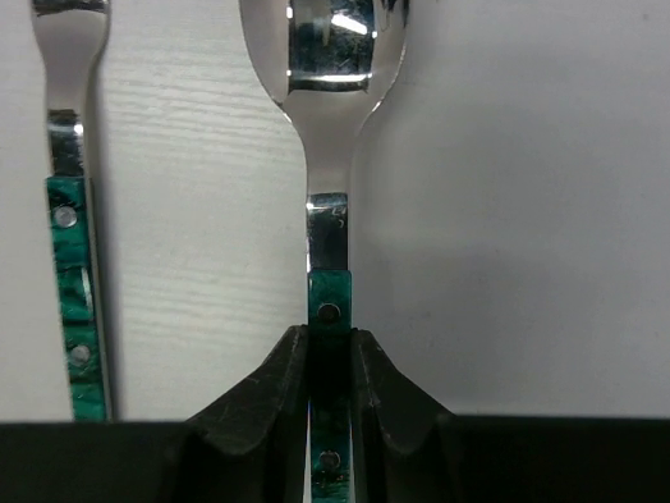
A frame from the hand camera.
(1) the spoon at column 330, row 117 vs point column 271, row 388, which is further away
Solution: the spoon at column 330, row 117
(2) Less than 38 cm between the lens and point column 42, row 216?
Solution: yep
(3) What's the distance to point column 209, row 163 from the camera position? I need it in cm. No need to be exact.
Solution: 16 cm
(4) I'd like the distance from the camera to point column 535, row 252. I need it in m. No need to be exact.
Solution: 0.16 m
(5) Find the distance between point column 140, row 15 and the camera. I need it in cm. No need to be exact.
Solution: 15 cm
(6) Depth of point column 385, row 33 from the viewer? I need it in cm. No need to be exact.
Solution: 12 cm
